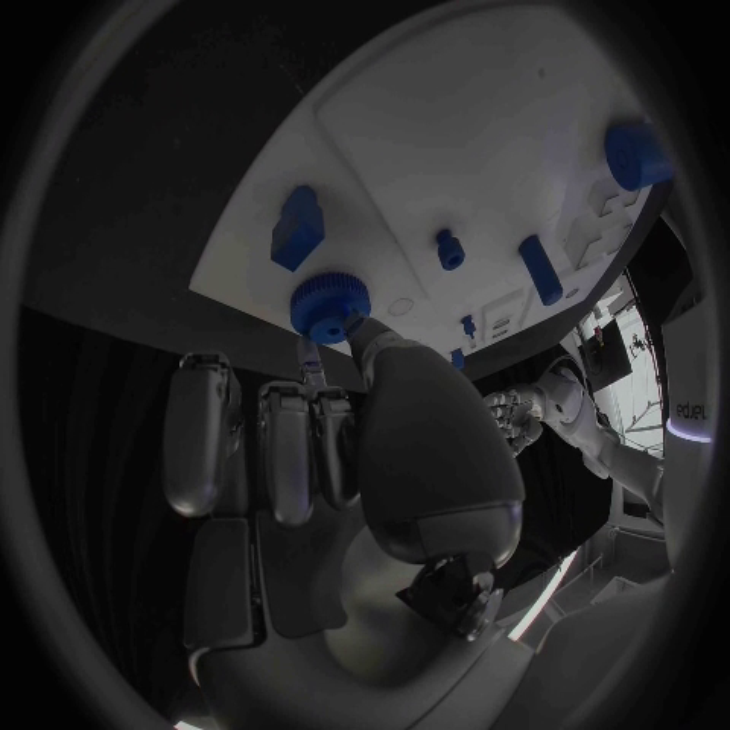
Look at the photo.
- the depth at the disc at (324, 301), in centimetres? Use a full sentence.
- In this image, the depth of the disc at (324, 301) is roughly 12.7cm.
- I need to know: is the surface at (353, 266) over 30cm from the camera?
- No.
- Identify whichever of the surface at (259, 335) and the blue block at (297, 228) lies farther from the camera. Use a full sentence.
- Seen from the camera, of the surface at (259, 335) and the blue block at (297, 228) the further one is the surface at (259, 335).
- Who is nearer to the camera, the surface at (321, 286) or the surface at (505, 189)? Use a full sentence.
- Checking the surface at (321, 286) against the surface at (505, 189), the one with less depth is the surface at (505, 189).
- Looking at this photo, what's the depth of the surface at (399, 177), in centimetres? Use a full sentence.
- The camera is separated from the surface at (399, 177) by 6.6cm.
- Find the depth of the surface at (472, 198). (in centimetres) Use a full sentence.
- From where the picture was taken, the surface at (472, 198) is about 7.6cm away.
- What's the distance to the surface at (268, 155) from the camera position, in centimetres? Use a full sentence.
- The estimated depth of the surface at (268, 155) from the camera is 6.0cm.
